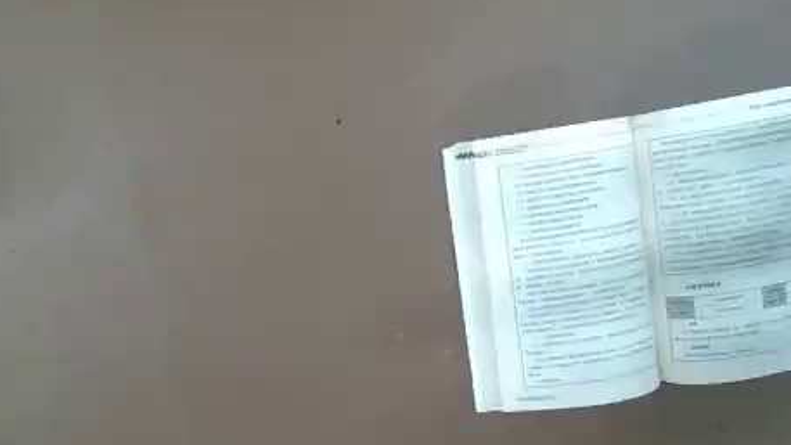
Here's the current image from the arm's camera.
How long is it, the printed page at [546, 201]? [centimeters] 23.7
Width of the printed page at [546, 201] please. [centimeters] 15.6
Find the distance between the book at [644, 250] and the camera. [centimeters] 57.7
